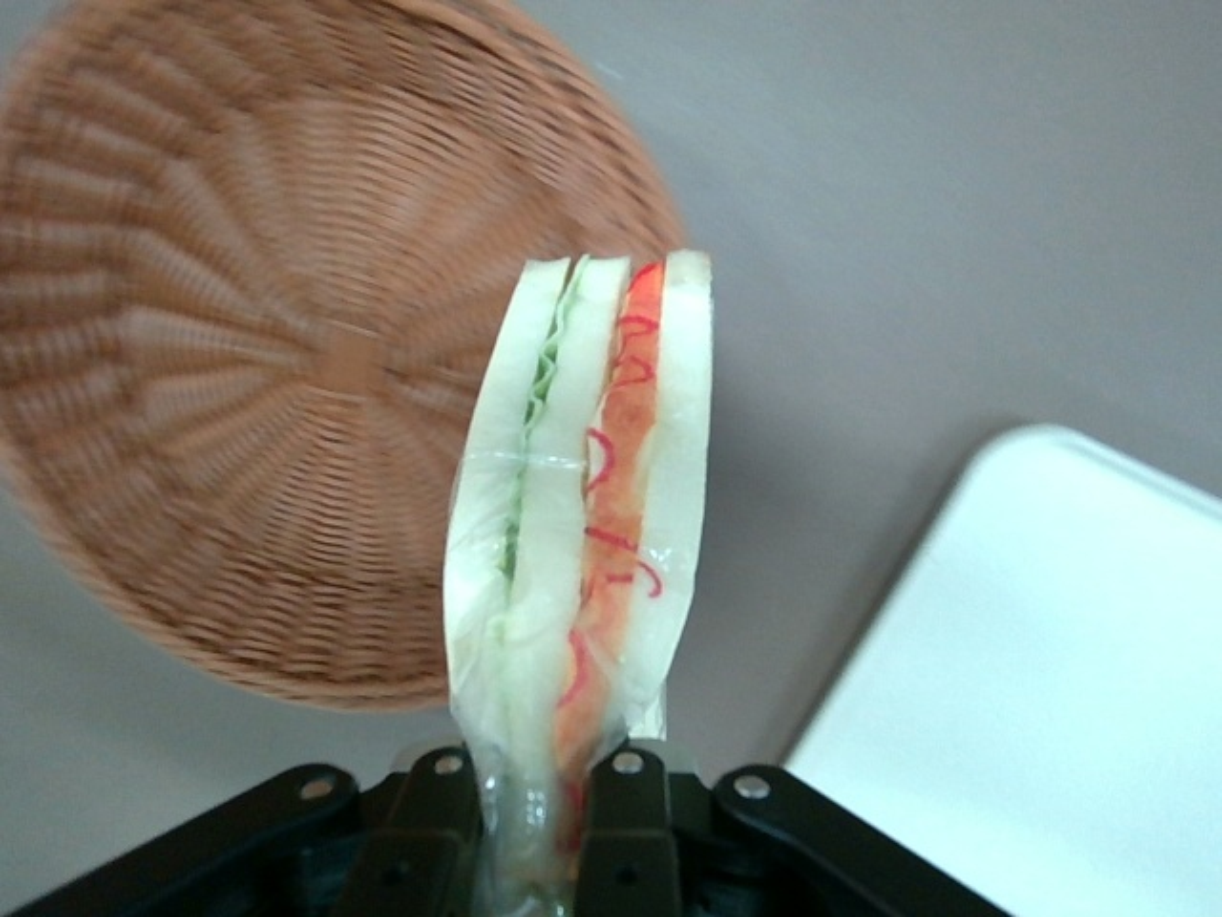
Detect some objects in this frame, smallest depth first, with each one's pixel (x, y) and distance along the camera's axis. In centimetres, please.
- brown wicker basket: [260, 262]; 31.5 cm
- white tray: [1033, 709]; 35.6 cm

